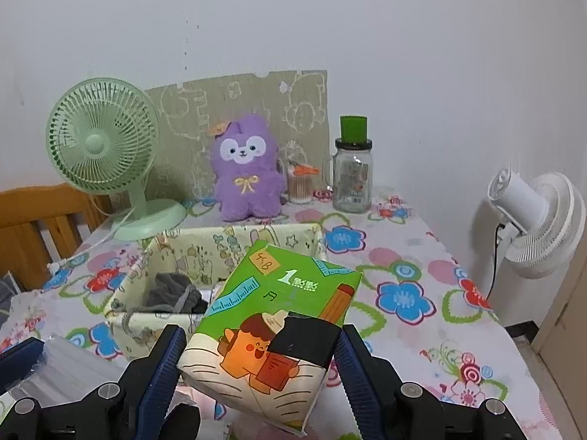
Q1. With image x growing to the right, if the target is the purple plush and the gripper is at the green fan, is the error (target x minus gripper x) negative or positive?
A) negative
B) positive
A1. B

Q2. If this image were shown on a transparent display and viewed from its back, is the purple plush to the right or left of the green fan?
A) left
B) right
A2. A

